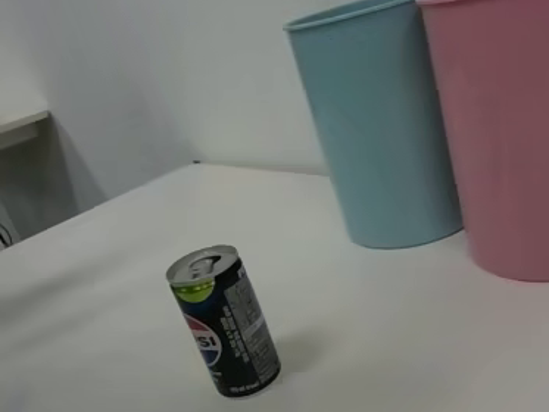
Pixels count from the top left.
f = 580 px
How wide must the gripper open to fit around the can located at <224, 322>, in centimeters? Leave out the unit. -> 5.1
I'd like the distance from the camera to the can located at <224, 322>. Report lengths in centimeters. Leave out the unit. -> 39.6
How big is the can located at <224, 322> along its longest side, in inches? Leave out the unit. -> 4.5
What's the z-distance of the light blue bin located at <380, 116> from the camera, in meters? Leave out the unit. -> 0.512
